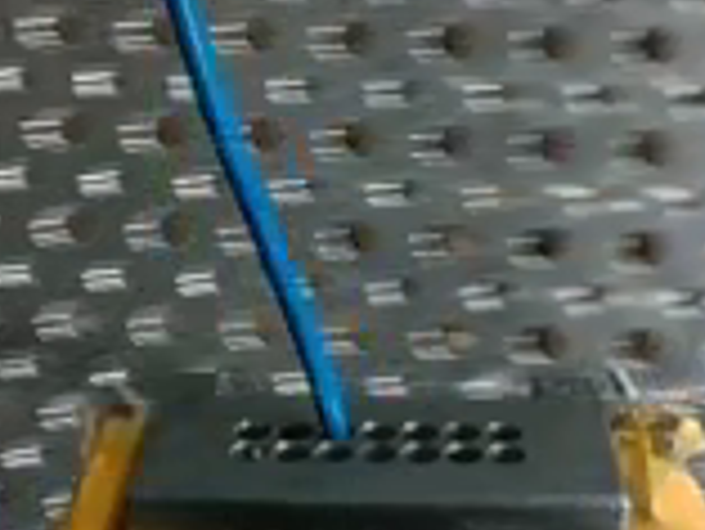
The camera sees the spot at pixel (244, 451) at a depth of 12.3 cm.
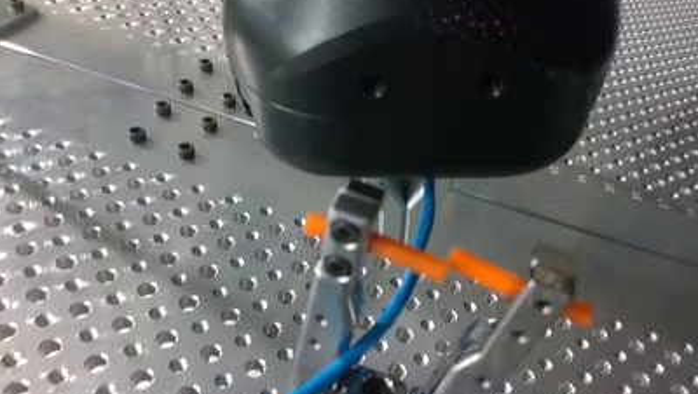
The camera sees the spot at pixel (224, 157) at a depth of 32.2 cm.
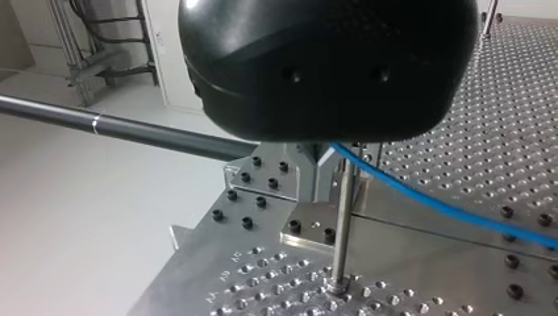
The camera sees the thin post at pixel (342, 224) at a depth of 26.1 cm.
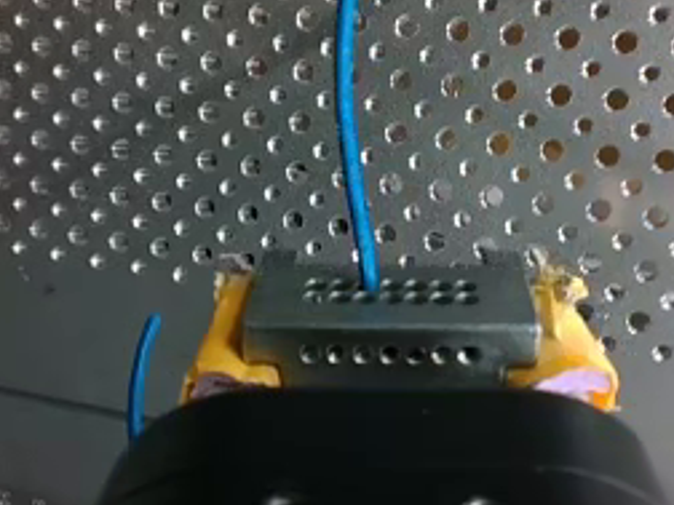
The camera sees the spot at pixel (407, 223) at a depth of 34.0 cm.
